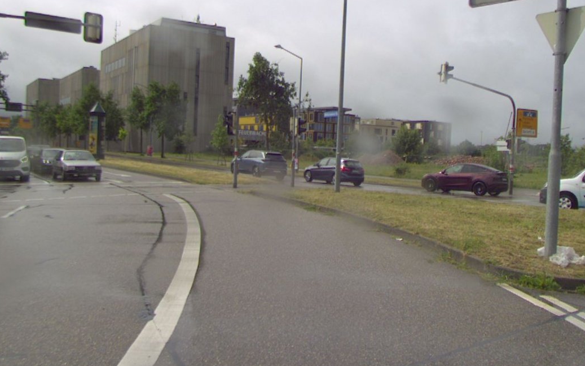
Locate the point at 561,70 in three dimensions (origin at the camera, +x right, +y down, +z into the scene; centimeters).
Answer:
(367, -148, 763)

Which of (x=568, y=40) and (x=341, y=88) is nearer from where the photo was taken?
(x=568, y=40)

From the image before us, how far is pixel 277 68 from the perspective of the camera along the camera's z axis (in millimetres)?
49437

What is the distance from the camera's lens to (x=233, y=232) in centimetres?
1059

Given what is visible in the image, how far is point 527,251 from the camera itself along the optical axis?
8154 millimetres

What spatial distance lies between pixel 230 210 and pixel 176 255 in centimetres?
625

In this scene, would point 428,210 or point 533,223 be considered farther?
point 428,210

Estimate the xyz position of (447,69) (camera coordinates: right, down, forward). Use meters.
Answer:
(7.37, -5.24, 26.68)

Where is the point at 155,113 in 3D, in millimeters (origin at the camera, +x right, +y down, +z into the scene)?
(-19409, -9485, 79048)

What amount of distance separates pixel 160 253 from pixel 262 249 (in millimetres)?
1581

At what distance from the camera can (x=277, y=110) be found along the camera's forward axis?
4976cm

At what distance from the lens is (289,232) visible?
10595mm

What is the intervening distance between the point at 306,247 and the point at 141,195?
10.5 m

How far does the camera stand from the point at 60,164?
1026 inches

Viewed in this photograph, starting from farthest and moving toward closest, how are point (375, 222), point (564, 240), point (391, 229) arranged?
point (375, 222), point (391, 229), point (564, 240)

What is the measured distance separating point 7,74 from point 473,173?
4851 cm

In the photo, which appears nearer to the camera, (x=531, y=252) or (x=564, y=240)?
(x=531, y=252)

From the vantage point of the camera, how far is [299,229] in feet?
37.2

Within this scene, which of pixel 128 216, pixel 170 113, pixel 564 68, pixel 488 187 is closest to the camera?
pixel 564 68

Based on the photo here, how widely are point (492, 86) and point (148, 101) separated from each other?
5574 centimetres

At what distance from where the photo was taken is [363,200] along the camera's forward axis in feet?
53.2

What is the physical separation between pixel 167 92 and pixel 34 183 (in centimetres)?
5361

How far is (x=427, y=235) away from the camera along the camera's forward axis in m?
9.63
